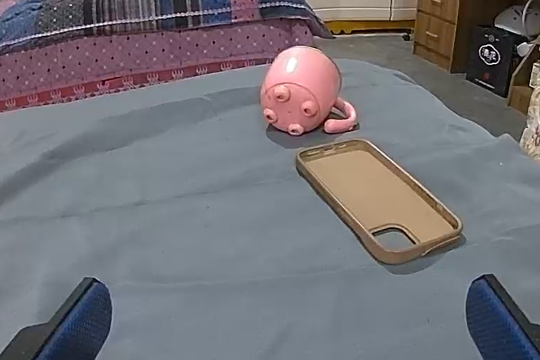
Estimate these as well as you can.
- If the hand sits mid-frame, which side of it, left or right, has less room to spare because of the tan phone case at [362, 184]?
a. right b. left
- a.
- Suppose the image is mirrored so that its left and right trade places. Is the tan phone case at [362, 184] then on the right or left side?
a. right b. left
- b.
